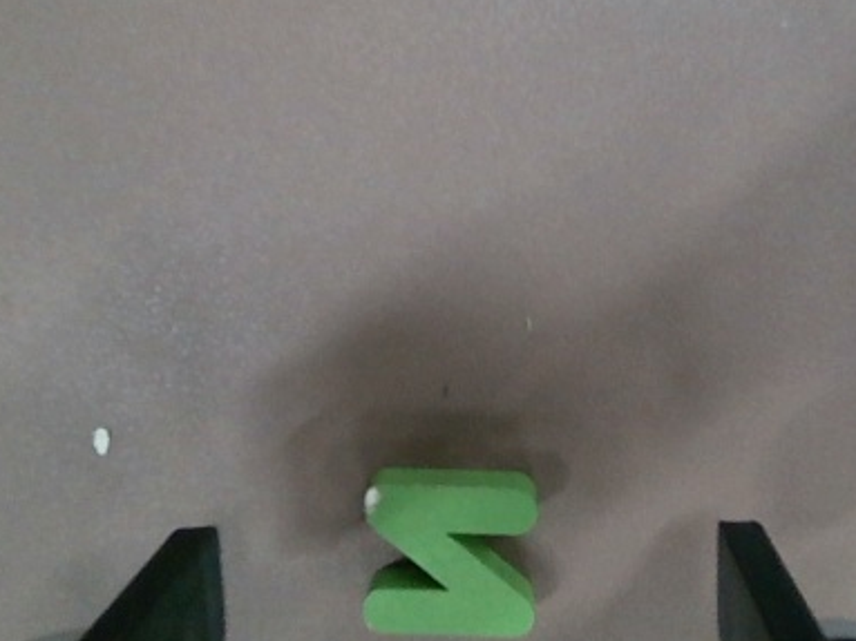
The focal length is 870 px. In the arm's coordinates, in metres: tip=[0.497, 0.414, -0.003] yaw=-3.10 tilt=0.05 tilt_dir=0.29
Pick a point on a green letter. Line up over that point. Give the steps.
Green letter: pixel (459, 590)
Spot straight below the gripper: (468, 541)
Gap right in the picture ~ -0.001 m
Gap up in the picture ~ -0.009 m
Picture right, in the arm's axes = (cos(yaw), sin(yaw)) = (cos(-3.10), sin(-3.10)) = (-0.999, -0.042)
Picture up, in the arm's axes = (-sin(yaw), cos(yaw)) = (0.042, -0.999)
Move = gap right * picture right + gap up * picture up = -0.001 * (-0.999, -0.042) + (-0.009) * (0.042, -0.999) = (0.001, 0.009) m
Target = tip + move = (0.497, 0.414) + (0.001, 0.009) = (0.498, 0.423) m
Length of the move = sqrt(0.001**2 + 0.009**2) = 0.009 m
Lined up already (within 0.02 m)? 0.009 < 0.02, so yes
